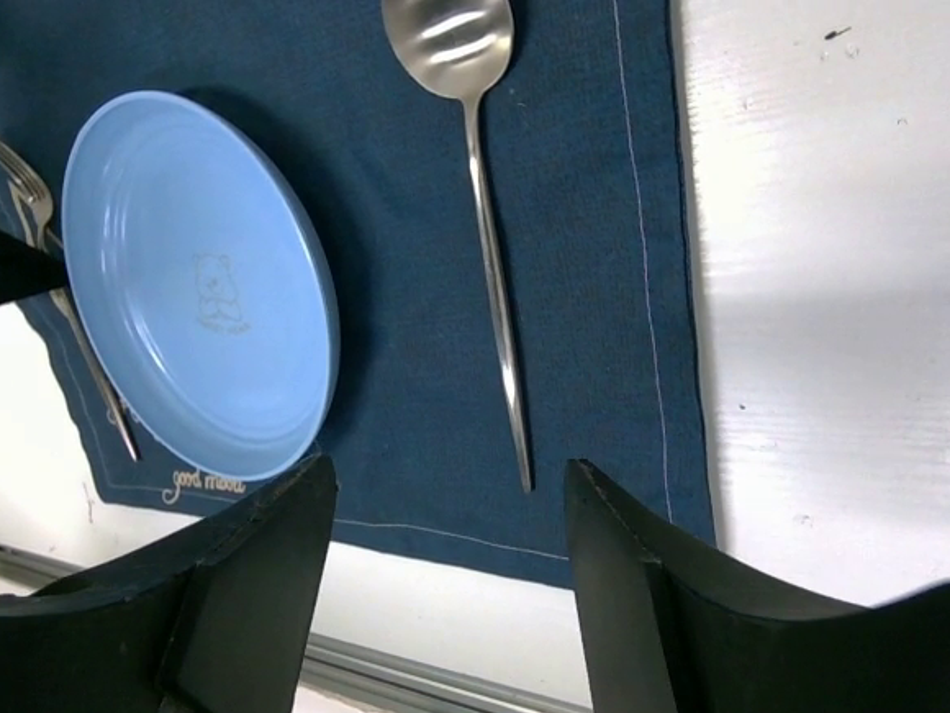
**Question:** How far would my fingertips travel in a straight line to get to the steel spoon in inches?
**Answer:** 6.4 inches.

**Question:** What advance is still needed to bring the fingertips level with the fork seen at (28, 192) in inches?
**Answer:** 10.7 inches.

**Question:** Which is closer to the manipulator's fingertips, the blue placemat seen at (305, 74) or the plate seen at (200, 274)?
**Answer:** The blue placemat.

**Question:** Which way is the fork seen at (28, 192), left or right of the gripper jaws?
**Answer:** Left.

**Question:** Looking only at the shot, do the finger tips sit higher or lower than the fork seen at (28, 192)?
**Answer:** Lower.

